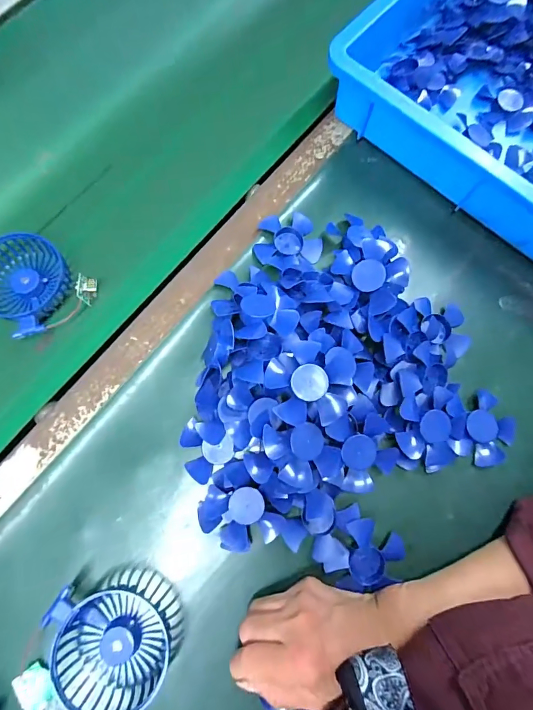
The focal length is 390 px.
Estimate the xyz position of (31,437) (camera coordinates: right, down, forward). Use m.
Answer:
(-0.224, 0.079, 0.367)

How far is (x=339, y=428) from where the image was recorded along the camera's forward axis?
34.8 centimetres

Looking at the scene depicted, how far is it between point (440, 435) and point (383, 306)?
13.4cm

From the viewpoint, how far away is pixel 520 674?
211 mm

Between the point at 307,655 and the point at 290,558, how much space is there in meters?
0.076

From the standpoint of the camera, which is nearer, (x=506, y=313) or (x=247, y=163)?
(x=506, y=313)

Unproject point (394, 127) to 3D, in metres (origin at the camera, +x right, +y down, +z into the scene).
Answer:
(0.136, -0.242, 0.408)

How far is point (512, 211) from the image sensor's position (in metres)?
0.392

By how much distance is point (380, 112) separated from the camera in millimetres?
404

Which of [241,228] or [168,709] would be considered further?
[241,228]

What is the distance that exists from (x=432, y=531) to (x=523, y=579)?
0.266 feet

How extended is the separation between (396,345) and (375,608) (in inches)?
8.92

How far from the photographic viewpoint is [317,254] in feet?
1.367

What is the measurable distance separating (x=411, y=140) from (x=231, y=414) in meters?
0.343

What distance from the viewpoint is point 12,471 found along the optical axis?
0.360 m

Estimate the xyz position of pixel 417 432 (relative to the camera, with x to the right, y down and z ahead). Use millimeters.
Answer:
(139, 71, 354)

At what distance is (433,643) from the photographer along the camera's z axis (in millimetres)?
257

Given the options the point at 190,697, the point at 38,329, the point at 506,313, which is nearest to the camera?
the point at 190,697

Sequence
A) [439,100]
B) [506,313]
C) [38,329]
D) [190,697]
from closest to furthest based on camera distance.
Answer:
[190,697]
[38,329]
[506,313]
[439,100]

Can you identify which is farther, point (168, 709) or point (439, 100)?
point (439, 100)

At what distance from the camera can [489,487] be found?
375 millimetres

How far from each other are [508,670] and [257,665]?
6.42 inches

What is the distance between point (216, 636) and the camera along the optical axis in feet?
1.078
